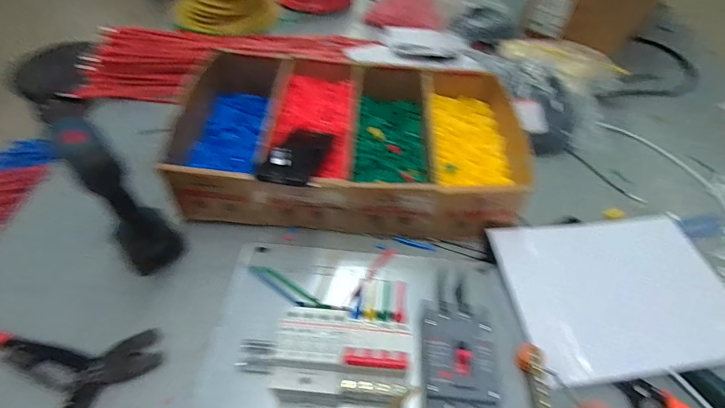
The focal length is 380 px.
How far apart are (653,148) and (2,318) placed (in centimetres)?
110.4

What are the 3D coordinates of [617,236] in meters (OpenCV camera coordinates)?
(0.389, 0.050, 0.575)

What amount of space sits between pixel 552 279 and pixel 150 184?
0.649m

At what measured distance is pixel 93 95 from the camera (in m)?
0.785

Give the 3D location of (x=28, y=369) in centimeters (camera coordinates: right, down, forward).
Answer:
(-38.6, 19.1, 43.5)

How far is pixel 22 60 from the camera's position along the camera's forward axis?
4.192 feet

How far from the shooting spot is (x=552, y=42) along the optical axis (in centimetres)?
92.2

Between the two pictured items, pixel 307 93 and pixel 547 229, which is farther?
pixel 307 93

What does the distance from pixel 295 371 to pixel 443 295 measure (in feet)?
0.682

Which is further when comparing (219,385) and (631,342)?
(631,342)

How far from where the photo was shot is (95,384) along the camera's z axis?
1.404 ft

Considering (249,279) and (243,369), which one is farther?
(249,279)

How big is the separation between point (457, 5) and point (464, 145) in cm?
57.4

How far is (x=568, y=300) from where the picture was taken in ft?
1.691

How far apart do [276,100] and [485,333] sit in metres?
0.473

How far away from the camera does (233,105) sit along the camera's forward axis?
0.687 meters

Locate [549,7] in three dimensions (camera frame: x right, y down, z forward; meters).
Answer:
(0.469, -0.493, 0.946)

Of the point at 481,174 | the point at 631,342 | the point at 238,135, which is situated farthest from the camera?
the point at 238,135

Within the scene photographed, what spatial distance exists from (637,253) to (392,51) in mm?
654

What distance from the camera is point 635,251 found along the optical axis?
0.558 m

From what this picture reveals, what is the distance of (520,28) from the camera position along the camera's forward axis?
101.2 cm

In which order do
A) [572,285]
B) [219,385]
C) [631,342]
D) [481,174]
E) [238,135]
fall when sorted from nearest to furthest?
[219,385] → [631,342] → [572,285] → [481,174] → [238,135]

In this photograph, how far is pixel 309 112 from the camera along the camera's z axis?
2.152 feet
